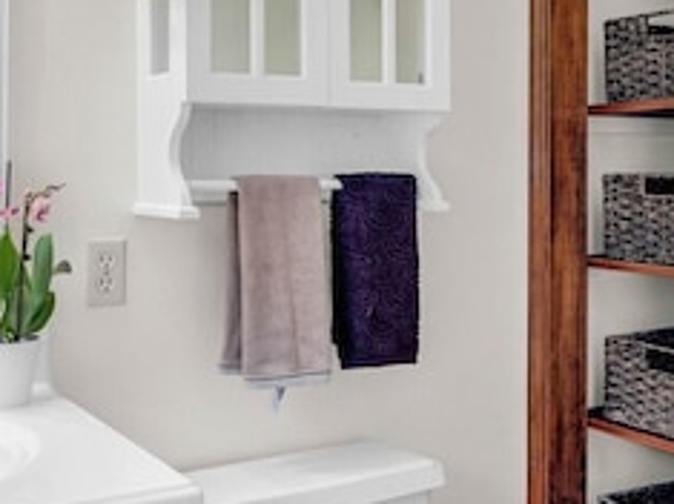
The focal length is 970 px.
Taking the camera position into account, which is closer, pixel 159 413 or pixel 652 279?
pixel 159 413

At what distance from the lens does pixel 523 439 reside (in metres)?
2.12

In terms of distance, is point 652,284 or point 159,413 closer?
point 159,413

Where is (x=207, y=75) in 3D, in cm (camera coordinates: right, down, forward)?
(-21, -28, 151)

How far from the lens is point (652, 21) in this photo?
198 cm

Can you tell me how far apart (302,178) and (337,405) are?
19.1 inches

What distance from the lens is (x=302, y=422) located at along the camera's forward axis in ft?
6.02

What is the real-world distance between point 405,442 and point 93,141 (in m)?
0.87

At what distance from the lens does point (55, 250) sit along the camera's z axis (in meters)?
1.55

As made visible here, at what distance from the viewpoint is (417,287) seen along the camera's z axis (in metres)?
1.76

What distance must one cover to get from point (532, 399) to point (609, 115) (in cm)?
62

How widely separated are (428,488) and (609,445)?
0.64m

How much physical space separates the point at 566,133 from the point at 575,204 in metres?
0.15

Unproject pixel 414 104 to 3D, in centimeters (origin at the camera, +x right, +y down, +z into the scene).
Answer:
(13, -26, 171)

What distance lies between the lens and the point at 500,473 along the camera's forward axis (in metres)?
2.10

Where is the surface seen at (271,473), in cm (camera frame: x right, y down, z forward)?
(-12, 38, 165)

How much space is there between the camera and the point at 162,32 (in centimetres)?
157

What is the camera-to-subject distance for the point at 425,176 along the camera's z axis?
5.99 ft

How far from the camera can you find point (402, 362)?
1.73 metres

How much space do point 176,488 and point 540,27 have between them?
1.34 meters
